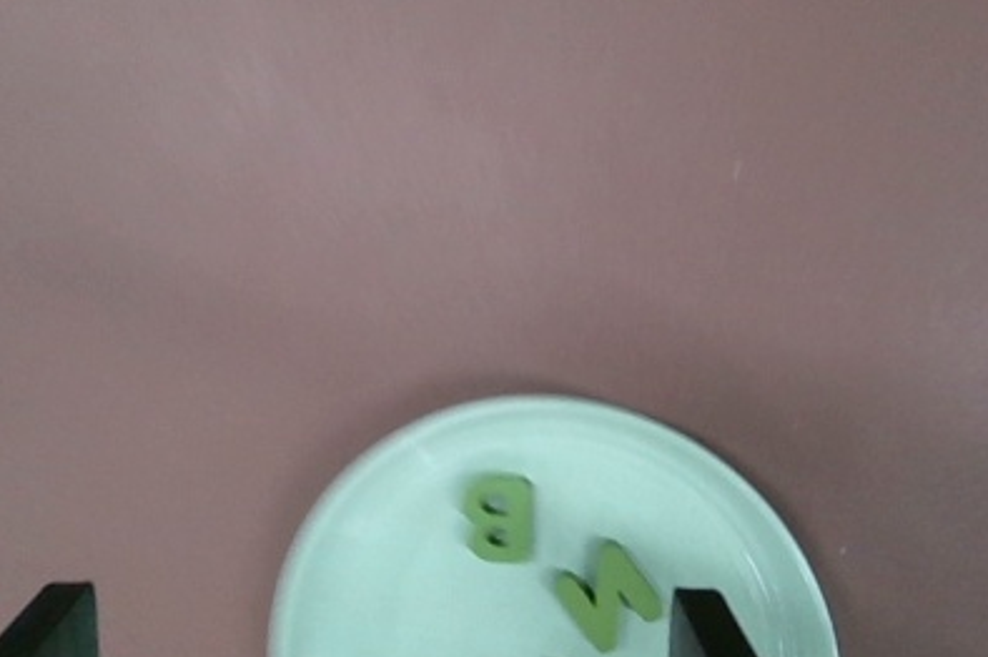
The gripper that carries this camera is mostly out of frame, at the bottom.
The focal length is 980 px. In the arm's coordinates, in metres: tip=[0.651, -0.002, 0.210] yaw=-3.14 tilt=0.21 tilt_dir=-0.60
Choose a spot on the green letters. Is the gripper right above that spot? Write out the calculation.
Green letters: pixel (502, 517)
Going straight down, the gripper lands at: (512, 455)
Offset right in the image ≈ -0.004 m
Offset up in the image ≈ -0.023 m
Image right, in the arm's axes = (cos(yaw), sin(yaw)) = (cos(-3.14), sin(-3.14)) = (-1.000, -0.002)
Image up, in the arm's axes = (-sin(yaw), cos(yaw)) = (0.002, -1.000)
Move = offset right × image right + offset up × image up = -0.004 × (-1.000, -0.002) + (-0.023) × (0.002, -1.000) = (0.004, 0.023) m
Goal = tip + move = (0.651, -0.002) + (0.004, 0.023) = (0.655, 0.021) m
Length of the move = √(0.004² + 0.023²) = 0.023 m
Lined up (within 0.02 m)? 0.023 ≥ 0.02, so no
